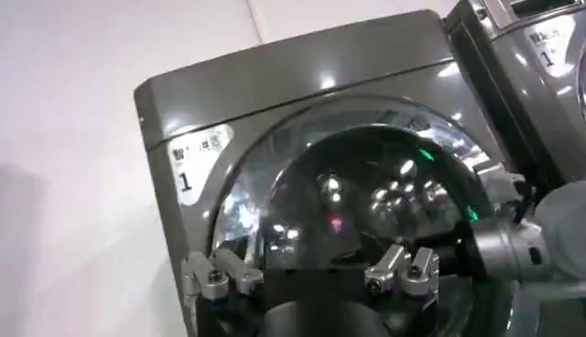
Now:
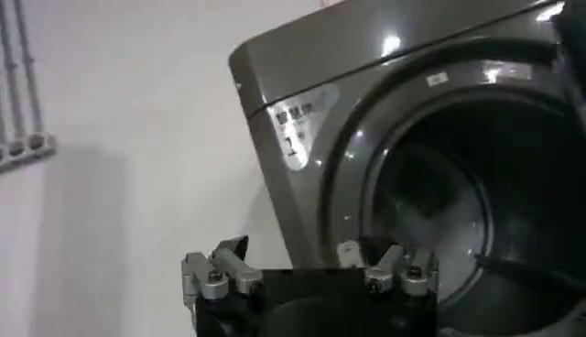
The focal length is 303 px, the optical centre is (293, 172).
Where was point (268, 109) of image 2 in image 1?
[166, 144]
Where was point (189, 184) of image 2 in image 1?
[110, 209]
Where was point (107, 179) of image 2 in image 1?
[17, 202]
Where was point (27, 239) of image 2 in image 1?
out of view
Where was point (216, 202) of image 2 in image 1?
[139, 229]
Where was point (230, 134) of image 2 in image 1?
hidden
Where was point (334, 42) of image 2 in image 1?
[235, 86]
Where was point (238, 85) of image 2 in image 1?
[141, 119]
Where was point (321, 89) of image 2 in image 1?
[218, 129]
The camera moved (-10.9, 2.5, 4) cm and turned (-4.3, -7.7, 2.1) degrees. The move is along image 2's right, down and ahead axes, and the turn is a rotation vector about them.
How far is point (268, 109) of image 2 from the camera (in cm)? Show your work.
In image 1: (166, 144)
Lens distortion: small
With the camera's turn undone = (166, 144) rotated by (4.3, 7.7, -2.1) degrees = (209, 126)
Shift in x = 209 - 268 = -59 px
Pixels from centre = 209 - 293 = -84 px
Depth = (focal length * move right - pixels from centre * move ahead) / shift = (303 * (-10.9) - (-84) * 4) / (-59) = (-3302.7 - (-336)) / (-59) = -2966.7 / (-59) = 50.3 cm
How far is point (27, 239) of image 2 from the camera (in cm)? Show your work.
In image 1: out of view, so can't triangulate
Depth: about 107.6 cm
